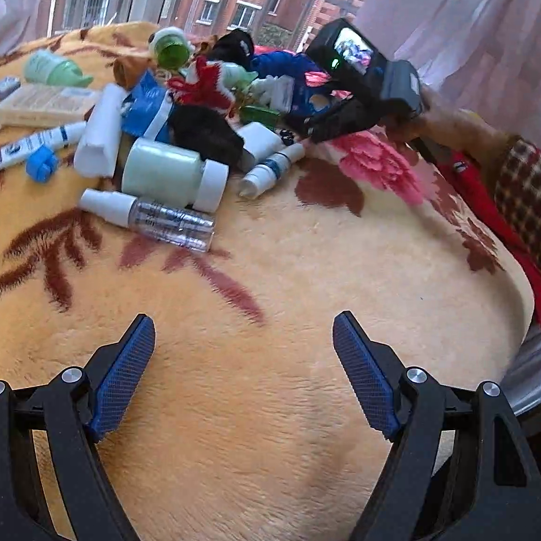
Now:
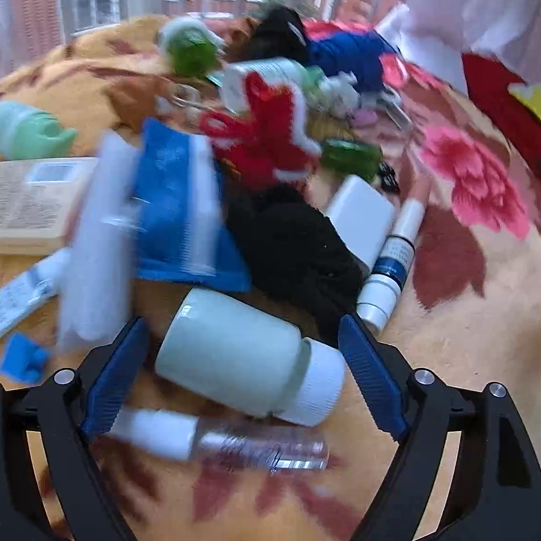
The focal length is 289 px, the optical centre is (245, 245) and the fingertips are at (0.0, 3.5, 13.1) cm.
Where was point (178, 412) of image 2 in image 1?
[126, 195]
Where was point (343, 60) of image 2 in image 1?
[271, 67]
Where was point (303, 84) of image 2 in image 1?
[240, 78]
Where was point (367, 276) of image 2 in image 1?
[255, 164]
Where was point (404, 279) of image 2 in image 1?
[281, 175]
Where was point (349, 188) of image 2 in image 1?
[252, 125]
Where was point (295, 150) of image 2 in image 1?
[217, 94]
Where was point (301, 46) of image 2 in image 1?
[245, 55]
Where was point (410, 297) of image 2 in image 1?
[290, 194]
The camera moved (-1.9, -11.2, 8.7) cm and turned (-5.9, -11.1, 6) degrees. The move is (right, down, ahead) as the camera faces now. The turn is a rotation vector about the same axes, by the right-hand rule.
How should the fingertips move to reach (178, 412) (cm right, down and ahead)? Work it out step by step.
In image 1: (126, 195)
Lens distortion: too large to triangulate
Depth ≈ 10.6 cm
Right of the camera ≈ -2.8 cm
Down from the camera ≈ 7.1 cm
Offset = (right, down, depth) − fingertips = (-2.8, 7.1, 10.6) − (0.0, 3.5, 13.1) = (-2.8, 3.6, -2.5) cm
Between the fingers? no
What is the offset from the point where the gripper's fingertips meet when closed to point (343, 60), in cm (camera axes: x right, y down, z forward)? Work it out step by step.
In image 1: (271, 67)
Lens distortion: too large to triangulate
Depth ≈ 22.4 cm
Right of the camera ≈ 9.4 cm
Down from the camera ≈ -17.8 cm
Offset = (right, down, depth) − fingertips = (9.4, -17.8, 22.4) − (0.0, 3.5, 13.1) = (9.4, -21.3, 9.3) cm
Between the fingers? no
